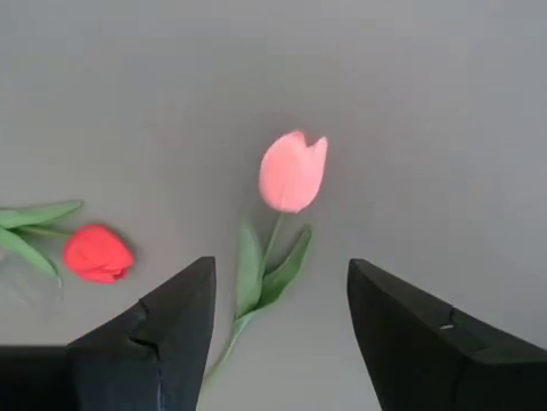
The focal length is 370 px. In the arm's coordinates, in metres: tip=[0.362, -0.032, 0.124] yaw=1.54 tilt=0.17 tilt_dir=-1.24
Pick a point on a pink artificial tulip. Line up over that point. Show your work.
Pink artificial tulip: pixel (292, 164)
Where the gripper would land: (299, 166)
Offset right in the picture ≈ -0.004 m
Offset up in the picture ≈ 0.001 m
Picture right, in the arm's axes = (cos(yaw), sin(yaw)) = (cos(1.54), sin(1.54)) = (0.031, 1.000)
Picture up, in the arm's axes = (-sin(yaw), cos(yaw)) = (-1.000, 0.031)
Move = offset right · picture right + offset up · picture up = -0.004 · (0.031, 1.000) + 0.001 · (-1.000, 0.031) = (-0.001, -0.004) m
Goal = tip + move = (0.362, -0.032) + (-0.001, -0.004) = (0.361, -0.036) m
Distance to move = √((-0.001)² + (-0.004)²) = 0.004 m
Lined up before the move (within 0.02 m)? 0.004 < 0.02, so yes
